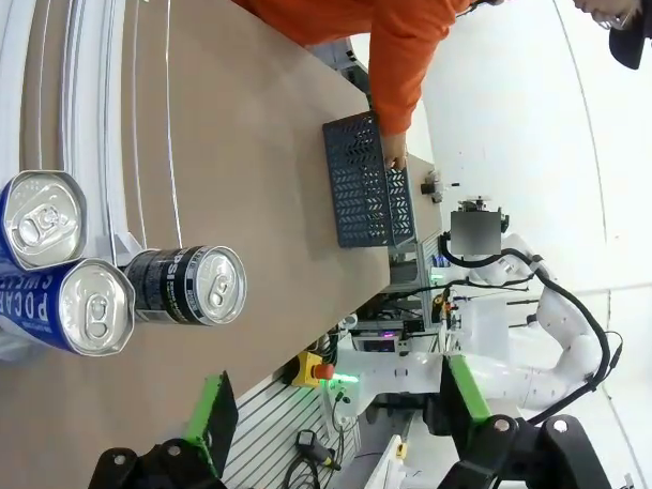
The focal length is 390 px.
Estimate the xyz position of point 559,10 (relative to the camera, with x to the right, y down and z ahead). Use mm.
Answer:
(2372, -2449, 2945)

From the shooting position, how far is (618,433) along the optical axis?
2.458 meters

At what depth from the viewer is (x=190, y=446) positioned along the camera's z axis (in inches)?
3.72

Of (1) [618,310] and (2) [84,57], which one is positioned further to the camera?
(1) [618,310]

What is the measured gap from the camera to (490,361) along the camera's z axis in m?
0.860

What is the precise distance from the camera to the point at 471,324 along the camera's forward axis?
2.737 metres

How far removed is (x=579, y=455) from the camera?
0.234 ft

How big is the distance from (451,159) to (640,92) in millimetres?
2184

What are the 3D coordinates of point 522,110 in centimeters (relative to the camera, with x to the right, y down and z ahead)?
(190.7, -132.6, 329.4)

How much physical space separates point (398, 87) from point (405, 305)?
8.301ft

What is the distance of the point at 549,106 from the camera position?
3160 millimetres

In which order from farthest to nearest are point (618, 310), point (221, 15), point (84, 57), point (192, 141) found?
point (618, 310), point (221, 15), point (192, 141), point (84, 57)

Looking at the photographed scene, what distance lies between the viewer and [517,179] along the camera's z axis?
340.4 cm

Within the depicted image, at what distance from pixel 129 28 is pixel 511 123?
3.749 metres

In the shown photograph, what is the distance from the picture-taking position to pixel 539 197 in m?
3.318

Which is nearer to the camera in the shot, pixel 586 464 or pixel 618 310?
pixel 586 464

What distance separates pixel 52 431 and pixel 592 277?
4.018m
